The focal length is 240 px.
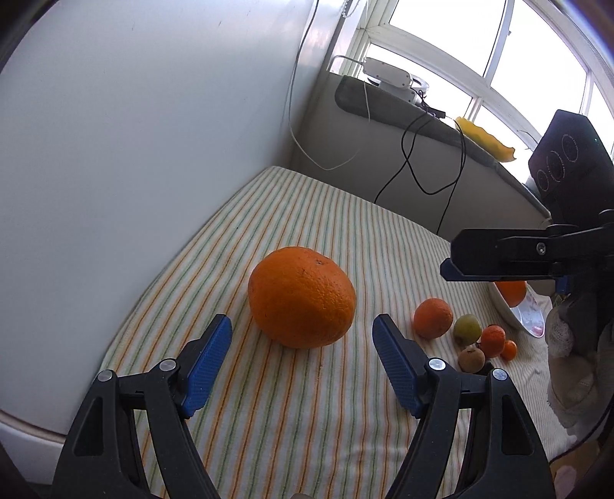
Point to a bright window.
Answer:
[480, 46]

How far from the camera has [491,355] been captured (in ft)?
0.603

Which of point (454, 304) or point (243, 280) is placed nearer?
point (243, 280)

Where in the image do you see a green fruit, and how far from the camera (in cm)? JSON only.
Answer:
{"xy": [467, 329], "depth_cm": 19.1}

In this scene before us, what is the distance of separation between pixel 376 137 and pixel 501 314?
0.435 meters

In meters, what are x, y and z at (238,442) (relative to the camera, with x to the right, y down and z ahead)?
(-0.036, 0.105, 0.097)

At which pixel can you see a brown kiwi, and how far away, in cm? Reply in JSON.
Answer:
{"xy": [471, 359], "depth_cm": 16.4}

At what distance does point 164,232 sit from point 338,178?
0.467 metres

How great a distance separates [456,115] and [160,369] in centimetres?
150.6

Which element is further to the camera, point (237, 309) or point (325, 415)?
point (237, 309)

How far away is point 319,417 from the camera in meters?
0.121

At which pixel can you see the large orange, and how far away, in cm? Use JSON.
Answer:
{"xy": [301, 298], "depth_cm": 12.9}

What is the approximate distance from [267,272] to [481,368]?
0.724ft

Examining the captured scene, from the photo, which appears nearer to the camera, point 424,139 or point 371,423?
point 371,423

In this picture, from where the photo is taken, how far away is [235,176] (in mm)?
255

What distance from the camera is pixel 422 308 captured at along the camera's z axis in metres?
0.196

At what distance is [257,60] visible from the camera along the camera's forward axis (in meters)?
0.160

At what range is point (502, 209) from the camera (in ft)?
1.560

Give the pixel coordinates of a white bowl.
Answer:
(514, 321)

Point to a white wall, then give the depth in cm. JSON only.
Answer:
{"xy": [154, 115], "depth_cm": 9.3}

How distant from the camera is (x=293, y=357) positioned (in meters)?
0.150

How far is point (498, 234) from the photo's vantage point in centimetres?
7.2

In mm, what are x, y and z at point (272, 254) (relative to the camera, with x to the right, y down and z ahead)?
(-19, 0, 152)
